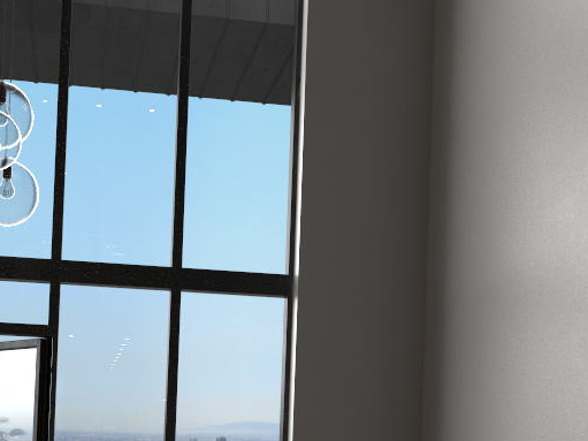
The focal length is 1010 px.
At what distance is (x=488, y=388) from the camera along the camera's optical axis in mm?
6178

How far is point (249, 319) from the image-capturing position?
742cm

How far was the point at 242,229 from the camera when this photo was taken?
297 inches

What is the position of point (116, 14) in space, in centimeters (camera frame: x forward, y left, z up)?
(769, 129, 147)

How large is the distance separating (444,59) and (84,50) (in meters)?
2.58

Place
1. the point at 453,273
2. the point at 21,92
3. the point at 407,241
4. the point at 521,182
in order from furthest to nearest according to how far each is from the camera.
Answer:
the point at 407,241, the point at 453,273, the point at 521,182, the point at 21,92

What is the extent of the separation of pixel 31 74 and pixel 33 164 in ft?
2.12

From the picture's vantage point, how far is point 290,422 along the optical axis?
281 inches

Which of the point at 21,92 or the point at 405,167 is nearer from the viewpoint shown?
the point at 21,92

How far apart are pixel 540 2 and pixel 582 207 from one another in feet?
4.61

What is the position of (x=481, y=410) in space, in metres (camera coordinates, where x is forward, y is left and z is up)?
(6.24, -1.17, -1.17)

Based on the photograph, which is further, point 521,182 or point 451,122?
point 451,122

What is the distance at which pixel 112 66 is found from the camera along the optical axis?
7597mm

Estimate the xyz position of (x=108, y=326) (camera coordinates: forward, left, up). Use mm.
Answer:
(7184, 1329, -747)

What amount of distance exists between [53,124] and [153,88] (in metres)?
0.78

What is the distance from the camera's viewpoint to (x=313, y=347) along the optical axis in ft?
23.6

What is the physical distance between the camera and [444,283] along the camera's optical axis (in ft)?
23.3

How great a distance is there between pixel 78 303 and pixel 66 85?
1535 mm

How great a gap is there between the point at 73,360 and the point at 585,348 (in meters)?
3.63

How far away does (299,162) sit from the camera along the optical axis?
24.8 ft

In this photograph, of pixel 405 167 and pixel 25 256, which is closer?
pixel 25 256

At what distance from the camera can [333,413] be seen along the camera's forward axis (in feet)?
23.4

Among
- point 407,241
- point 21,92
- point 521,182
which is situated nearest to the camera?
point 21,92
